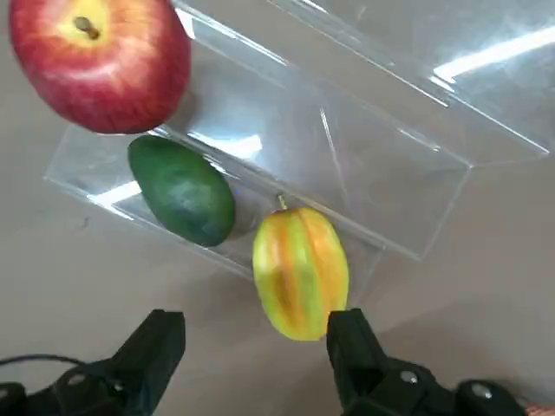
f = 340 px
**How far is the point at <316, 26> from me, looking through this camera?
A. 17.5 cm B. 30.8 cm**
B

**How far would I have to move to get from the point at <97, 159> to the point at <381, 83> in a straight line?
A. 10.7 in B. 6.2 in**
A

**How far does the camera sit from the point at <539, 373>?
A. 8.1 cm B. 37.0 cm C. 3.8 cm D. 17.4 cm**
B

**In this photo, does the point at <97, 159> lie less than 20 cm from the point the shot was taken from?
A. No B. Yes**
A

